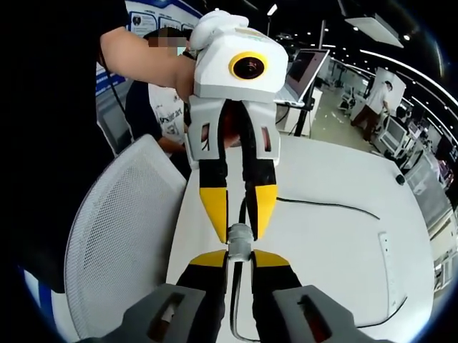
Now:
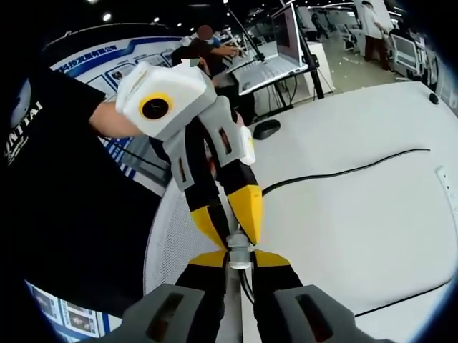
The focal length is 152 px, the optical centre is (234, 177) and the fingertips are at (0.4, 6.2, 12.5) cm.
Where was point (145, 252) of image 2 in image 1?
[79, 208]
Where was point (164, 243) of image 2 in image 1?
[101, 205]
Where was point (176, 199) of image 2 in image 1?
[130, 164]
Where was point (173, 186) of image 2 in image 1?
[133, 150]
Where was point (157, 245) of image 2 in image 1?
[93, 205]
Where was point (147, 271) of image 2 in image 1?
[75, 231]
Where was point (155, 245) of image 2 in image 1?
[92, 204]
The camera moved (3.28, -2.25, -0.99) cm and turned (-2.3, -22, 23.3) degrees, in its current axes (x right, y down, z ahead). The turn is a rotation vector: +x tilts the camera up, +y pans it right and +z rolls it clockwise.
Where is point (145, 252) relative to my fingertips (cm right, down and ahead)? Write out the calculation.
Same point in image 1: (79, 208)
Lens distortion: too large to triangulate
Depth by eye: about 23.6 cm
Right of the camera: about -17.6 cm
Down from the camera: about 14.9 cm
Offset = (right, down, depth) - fingertips = (-17.6, 14.9, 23.6) - (0.4, 6.2, 12.5) = (-18.0, 8.7, 11.1) cm
Would the fingertips close on that exact spot? no
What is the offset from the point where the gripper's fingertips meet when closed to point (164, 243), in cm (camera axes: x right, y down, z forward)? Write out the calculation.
Same point in image 1: (101, 205)
Lens distortion: too large to triangulate
Depth by eye: about 26.8 cm
Right of the camera: about -14.3 cm
Down from the camera: about 13.5 cm
Offset = (right, down, depth) - fingertips = (-14.3, 13.5, 26.8) - (0.4, 6.2, 12.5) = (-14.7, 7.3, 14.3) cm
Would the fingertips close on that exact spot? no
